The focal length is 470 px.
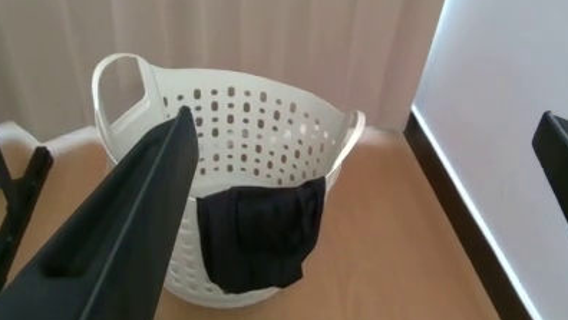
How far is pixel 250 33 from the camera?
3.590 feet

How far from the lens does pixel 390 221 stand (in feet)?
3.716

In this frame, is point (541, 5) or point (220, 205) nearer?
point (220, 205)

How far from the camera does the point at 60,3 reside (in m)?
1.050

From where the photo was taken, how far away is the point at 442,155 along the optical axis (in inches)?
46.44

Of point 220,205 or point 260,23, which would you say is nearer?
point 220,205

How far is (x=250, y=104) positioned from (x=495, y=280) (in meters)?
0.646

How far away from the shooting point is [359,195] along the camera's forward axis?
119.3 cm

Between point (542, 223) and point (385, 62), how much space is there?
1.863 ft

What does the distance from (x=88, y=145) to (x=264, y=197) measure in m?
0.758

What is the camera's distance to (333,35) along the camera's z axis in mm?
1118

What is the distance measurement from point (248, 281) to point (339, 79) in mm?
665

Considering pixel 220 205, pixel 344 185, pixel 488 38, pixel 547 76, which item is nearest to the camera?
pixel 220 205

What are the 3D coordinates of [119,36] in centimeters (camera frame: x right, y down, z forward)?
(-35.8, -27.3, 106.1)

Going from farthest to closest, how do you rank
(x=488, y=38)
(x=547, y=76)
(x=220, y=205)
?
(x=488, y=38)
(x=547, y=76)
(x=220, y=205)

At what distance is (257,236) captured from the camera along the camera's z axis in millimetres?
688

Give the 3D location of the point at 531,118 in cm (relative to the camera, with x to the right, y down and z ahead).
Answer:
(47.4, -7.9, 84.0)

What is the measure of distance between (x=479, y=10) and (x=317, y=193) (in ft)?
2.038

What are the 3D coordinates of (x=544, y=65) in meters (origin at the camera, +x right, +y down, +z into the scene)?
(0.479, -0.173, 0.801)

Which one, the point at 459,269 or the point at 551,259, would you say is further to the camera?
the point at 459,269

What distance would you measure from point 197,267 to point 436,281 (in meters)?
0.529

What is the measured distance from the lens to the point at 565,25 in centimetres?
74.5

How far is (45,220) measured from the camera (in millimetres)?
1069
